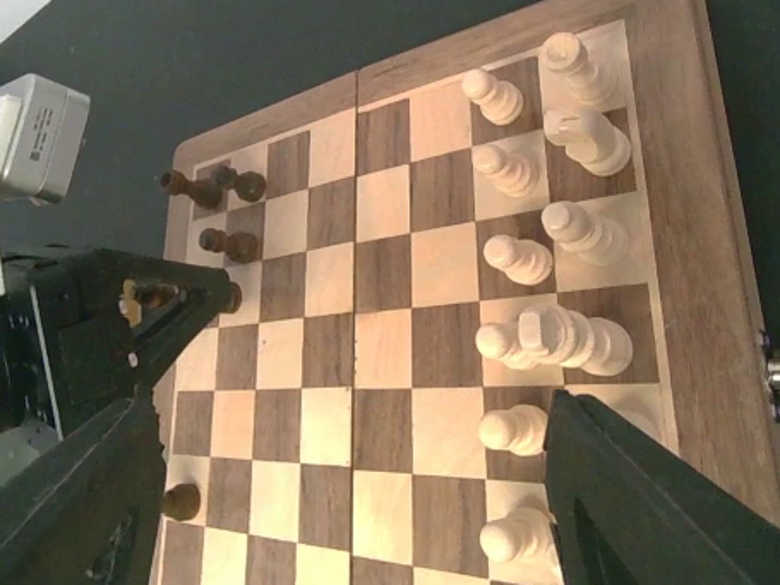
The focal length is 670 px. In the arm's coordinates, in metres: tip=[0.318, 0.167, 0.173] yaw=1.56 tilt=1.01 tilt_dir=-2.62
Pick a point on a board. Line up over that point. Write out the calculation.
Board: pixel (324, 410)
Where the gripper would land: (654, 443)
Error right in the picture ~ -0.128 m
Error up in the picture ~ 0.015 m
Picture right, in the arm's axes = (cos(yaw), sin(yaw)) = (cos(1.56), sin(1.56)) = (0.011, 1.000)
Picture up, in the arm's axes = (-sin(yaw), cos(yaw)) = (-1.000, 0.011)
Move = error right * picture right + error up * picture up = -0.128 * (0.011, 1.000) + 0.015 * (-1.000, 0.011) = (-0.016, -0.128) m
Goal = tip + move = (0.318, 0.167) + (-0.016, -0.128) = (0.302, 0.039) m
Length of the move = sqrt((-0.016)**2 + (-0.128)**2) = 0.129 m
Lined up already (within 0.02 m)? 0.129 >= 0.02, so no
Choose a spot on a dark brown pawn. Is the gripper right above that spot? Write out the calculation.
Dark brown pawn: pixel (240, 247)
Where the gripper would land: (654, 443)
Error right in the picture ~ -0.177 m
Error up in the picture ~ 0.093 m
Picture right, in the arm's axes = (cos(yaw), sin(yaw)) = (cos(1.56), sin(1.56)) = (0.011, 1.000)
Picture up, in the arm's axes = (-sin(yaw), cos(yaw)) = (-1.000, 0.011)
Move = error right * picture right + error up * picture up = -0.177 * (0.011, 1.000) + 0.093 * (-1.000, 0.011) = (-0.095, -0.176) m
Goal = tip + move = (0.318, 0.167) + (-0.095, -0.176) = (0.223, -0.009) m
Length of the move = sqrt((-0.095)**2 + (-0.176)**2) = 0.200 m
Lined up (within 0.02 m)? 0.200 >= 0.02, so no
